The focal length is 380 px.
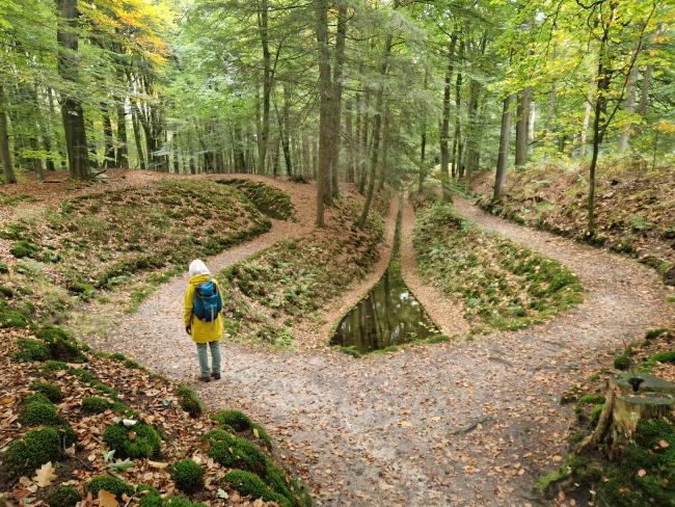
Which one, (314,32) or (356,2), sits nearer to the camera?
(356,2)

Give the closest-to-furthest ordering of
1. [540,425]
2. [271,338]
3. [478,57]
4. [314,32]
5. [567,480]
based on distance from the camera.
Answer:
[567,480], [540,425], [271,338], [314,32], [478,57]

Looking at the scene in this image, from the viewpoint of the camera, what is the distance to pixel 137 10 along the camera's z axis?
17.9 meters

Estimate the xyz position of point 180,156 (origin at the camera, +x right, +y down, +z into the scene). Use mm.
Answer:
(-13637, -8416, 32812)

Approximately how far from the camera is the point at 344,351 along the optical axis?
9.52 m

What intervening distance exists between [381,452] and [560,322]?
5644 mm

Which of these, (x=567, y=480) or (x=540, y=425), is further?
(x=540, y=425)

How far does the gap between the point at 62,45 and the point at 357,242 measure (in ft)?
45.8

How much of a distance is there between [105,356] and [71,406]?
2.43 m

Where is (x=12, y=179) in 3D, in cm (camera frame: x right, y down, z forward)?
(-1242, -284, 1449)

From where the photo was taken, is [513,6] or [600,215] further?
[513,6]

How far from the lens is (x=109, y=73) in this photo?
13617mm

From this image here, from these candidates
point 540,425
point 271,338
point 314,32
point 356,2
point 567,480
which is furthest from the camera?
point 314,32

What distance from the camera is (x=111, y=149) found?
24.7 metres

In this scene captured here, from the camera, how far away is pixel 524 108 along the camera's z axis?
17047 mm

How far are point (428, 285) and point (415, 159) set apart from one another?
23.2 feet

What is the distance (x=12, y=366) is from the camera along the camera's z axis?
4.33 meters

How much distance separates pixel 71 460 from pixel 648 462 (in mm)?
5596

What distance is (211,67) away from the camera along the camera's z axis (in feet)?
53.5

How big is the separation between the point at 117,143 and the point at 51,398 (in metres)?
21.2

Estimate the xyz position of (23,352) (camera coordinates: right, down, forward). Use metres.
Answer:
(-3.86, 1.22, 4.66)

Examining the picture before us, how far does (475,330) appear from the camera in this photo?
1016 centimetres

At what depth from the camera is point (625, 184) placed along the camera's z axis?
13.1 meters
